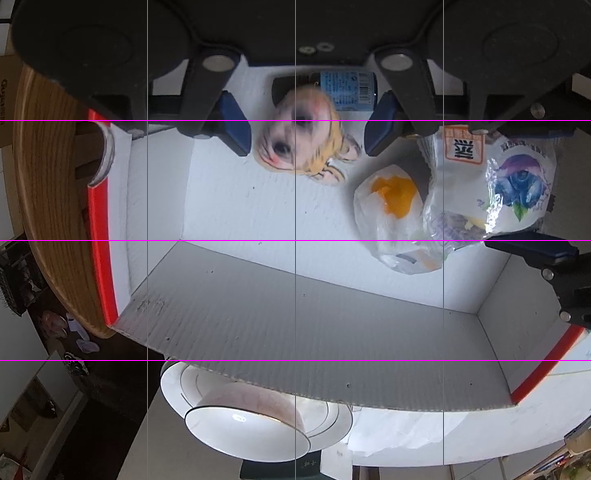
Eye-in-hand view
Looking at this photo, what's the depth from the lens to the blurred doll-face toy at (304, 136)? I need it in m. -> It's about 0.135 metres away.
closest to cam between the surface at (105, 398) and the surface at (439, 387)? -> The surface at (439, 387) is nearer the lens.
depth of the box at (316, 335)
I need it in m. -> About 0.190 metres from the camera.
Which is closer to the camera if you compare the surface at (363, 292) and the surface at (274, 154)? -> It looks like the surface at (274, 154) is nearer.
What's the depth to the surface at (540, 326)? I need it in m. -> Approximately 0.154 metres.
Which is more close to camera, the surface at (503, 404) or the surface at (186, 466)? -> The surface at (503, 404), by the look of it.
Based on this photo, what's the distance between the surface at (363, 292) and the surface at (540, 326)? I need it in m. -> Around 0.145 metres.
